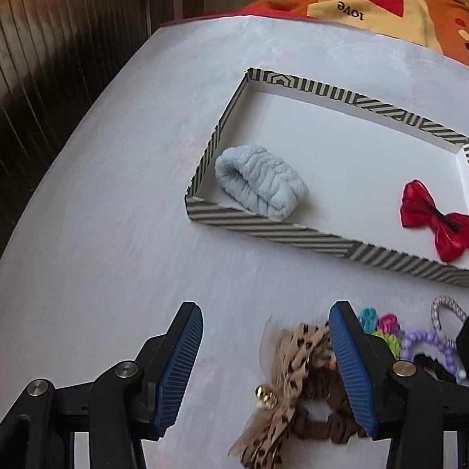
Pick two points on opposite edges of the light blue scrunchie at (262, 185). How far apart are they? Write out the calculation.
Real size ≈ 8.2 cm
Opposite edges: (218, 156), (296, 206)
Size in pixels = √((296 − 218)² + (206 − 156)²) = 93 px
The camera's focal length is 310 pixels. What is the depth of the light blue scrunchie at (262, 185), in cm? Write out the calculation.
Distance = focal length × real size ÷ size in pixels = 310 × 8.2 ÷ 93 = 27.3 cm
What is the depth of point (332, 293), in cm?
26.1
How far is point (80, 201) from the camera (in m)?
0.272
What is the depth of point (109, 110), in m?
0.342
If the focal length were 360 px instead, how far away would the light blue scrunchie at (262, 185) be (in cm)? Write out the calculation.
Distance = focal length × real size ÷ size in pixels = 360 × 8.2 ÷ 93 = 31.7 cm
